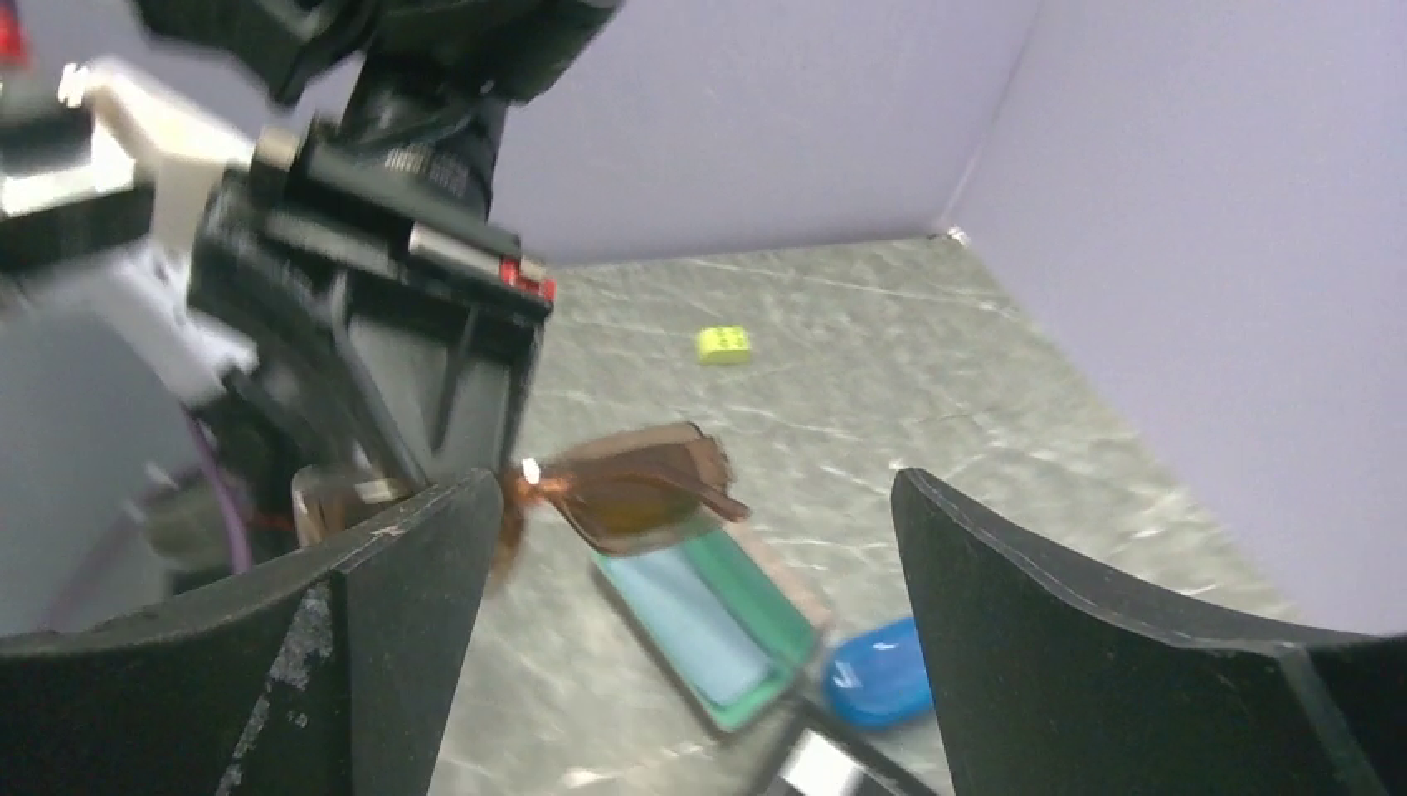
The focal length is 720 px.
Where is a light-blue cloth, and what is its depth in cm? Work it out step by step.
Location: (715, 655)
Edge pixels: (656, 642), (713, 595)
Size in pixels = √((713 − 656)² + (642 − 595)²) = 74 px
Real size ≈ 5.5 cm
Distance from the camera = focal length × real size / size in pixels = 720 × 5.5 / 74 = 53.5 cm
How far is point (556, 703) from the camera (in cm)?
46.8
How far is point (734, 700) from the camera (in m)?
0.482
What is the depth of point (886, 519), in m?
0.607
